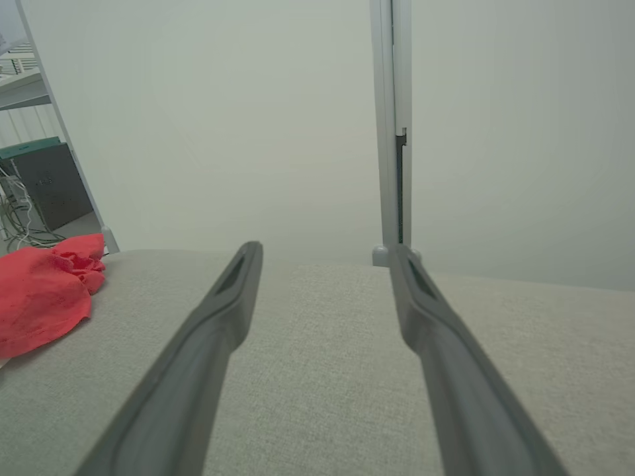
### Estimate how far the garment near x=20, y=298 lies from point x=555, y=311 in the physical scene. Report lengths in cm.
They're about 55.4 cm apart.

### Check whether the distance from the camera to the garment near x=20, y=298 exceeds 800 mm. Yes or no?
no

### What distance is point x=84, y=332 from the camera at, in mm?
Somewhere near 375 mm.

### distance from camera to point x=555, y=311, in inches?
12.2 in from the camera.

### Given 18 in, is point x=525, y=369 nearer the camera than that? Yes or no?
yes

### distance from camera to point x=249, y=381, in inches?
Its depth is about 10.7 in.

